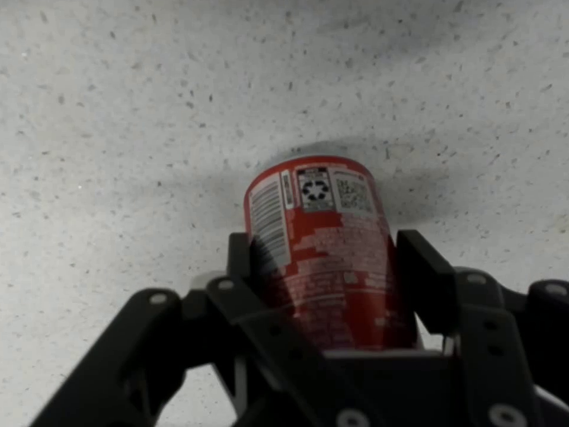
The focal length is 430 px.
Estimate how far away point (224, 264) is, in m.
0.23
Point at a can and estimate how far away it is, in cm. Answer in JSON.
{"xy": [318, 232], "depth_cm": 14.5}
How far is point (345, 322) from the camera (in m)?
0.13
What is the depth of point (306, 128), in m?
0.17
